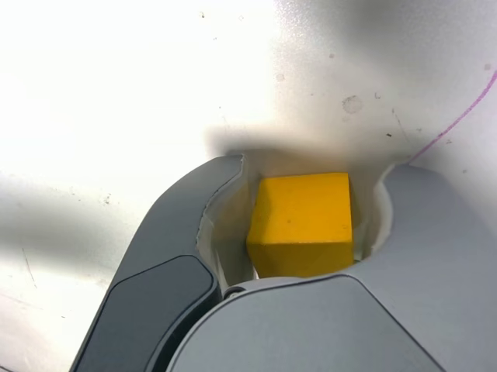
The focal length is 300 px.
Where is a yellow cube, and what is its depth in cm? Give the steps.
Position in the image: (299, 236)
Edge pixels: (250, 229), (351, 223)
Apparent size = sqrt((351 - 250)^2 + (229 - 223)^2) = 101 px
Real size: about 3.9 cm
Distance from the camera = focal length * real size / apparent size = 300 * 3.9 / 101 = 11.6 cm
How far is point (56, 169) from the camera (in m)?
0.17
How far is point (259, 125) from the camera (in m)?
0.13
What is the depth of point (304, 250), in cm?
11.4
